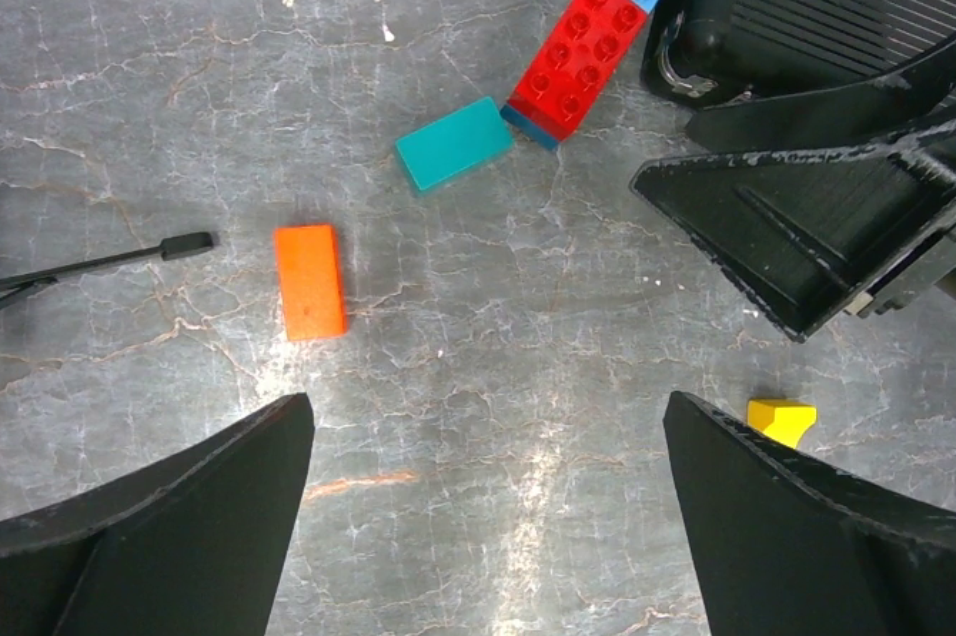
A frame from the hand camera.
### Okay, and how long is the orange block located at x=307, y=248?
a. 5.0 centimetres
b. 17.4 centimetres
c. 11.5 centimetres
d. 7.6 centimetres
a

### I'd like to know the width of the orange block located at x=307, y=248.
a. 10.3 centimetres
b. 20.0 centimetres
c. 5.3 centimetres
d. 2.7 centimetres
d

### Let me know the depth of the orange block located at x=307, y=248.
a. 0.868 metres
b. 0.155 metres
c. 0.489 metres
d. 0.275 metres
d

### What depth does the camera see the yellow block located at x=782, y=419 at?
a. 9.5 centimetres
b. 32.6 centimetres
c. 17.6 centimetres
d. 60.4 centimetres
b

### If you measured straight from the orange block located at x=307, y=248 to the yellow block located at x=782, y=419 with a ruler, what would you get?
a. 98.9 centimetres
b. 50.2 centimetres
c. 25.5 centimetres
c

